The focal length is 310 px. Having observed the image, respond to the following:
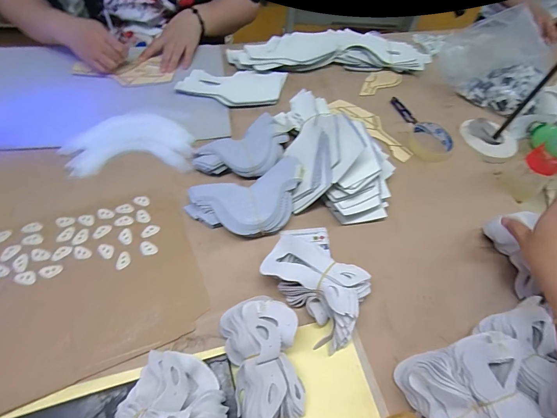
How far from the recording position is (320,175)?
0.481 m

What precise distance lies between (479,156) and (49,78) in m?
0.960

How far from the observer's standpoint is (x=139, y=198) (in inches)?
19.22

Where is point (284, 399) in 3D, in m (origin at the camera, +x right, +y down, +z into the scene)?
(0.006, 0.197, 0.323)

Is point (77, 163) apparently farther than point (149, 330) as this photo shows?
Yes

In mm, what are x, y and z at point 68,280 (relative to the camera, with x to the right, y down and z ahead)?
(-276, 94, 411)

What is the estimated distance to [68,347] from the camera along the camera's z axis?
14.50 inches

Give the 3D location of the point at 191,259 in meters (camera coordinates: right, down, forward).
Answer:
(-0.124, 0.072, 0.448)

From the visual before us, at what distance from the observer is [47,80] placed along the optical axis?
73.0cm

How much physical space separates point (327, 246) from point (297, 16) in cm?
180.0

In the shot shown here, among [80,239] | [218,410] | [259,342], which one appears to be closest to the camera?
[218,410]

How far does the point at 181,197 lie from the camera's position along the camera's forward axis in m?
0.502

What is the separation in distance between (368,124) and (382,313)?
378mm

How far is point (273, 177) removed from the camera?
48.2 cm

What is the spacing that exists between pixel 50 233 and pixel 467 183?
686mm

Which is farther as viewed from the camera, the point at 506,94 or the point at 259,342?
the point at 506,94

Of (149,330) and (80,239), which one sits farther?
(80,239)

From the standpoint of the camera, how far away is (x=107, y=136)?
0.543m

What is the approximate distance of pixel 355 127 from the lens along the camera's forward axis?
492 millimetres

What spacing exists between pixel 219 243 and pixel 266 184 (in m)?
0.112

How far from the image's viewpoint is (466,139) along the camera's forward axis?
0.639m

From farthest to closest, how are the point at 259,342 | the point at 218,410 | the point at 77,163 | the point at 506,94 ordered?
the point at 506,94, the point at 77,163, the point at 259,342, the point at 218,410

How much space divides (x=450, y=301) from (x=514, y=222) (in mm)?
134
